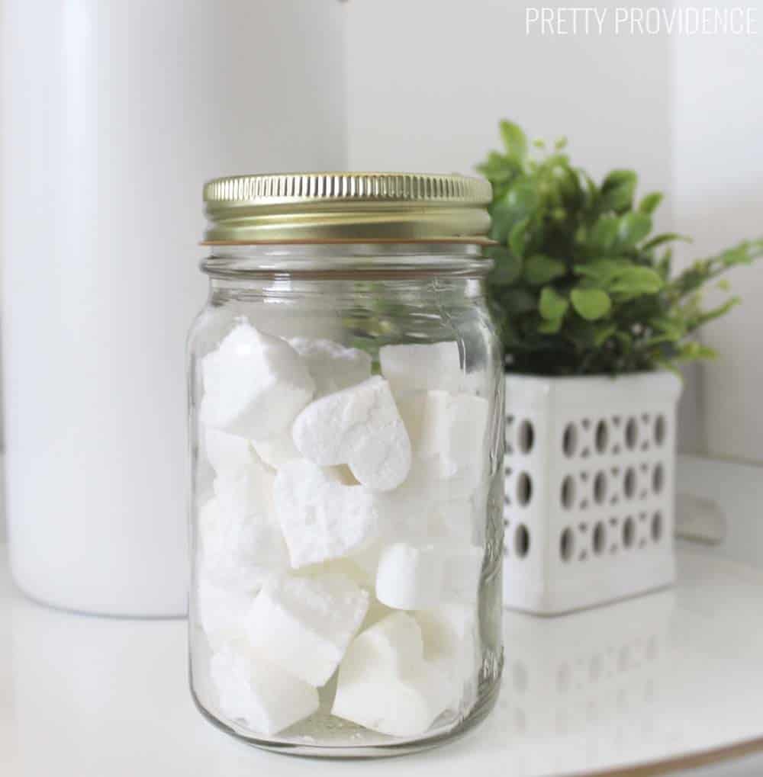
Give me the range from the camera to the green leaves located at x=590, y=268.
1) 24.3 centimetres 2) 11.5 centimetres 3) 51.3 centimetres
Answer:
3) 51.3 centimetres
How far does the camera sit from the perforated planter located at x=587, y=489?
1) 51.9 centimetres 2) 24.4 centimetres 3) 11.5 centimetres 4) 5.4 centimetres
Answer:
1) 51.9 centimetres
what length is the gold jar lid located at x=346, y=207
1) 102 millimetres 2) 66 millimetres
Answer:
2) 66 millimetres
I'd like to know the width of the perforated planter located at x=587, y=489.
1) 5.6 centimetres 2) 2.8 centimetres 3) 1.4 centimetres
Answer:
1) 5.6 centimetres
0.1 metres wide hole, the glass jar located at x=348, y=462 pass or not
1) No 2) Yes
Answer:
2) Yes
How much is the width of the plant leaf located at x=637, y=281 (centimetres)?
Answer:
1.0 centimetres.
